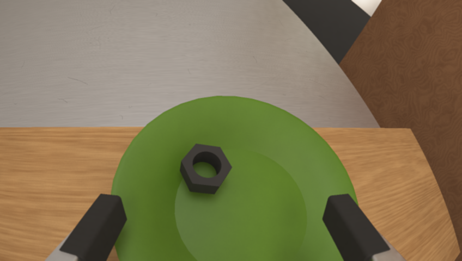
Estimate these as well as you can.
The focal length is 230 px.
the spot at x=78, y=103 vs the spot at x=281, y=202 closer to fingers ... the spot at x=281, y=202
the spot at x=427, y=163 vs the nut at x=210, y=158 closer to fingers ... the nut at x=210, y=158
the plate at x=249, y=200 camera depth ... 5.4 in
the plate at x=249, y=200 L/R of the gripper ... right
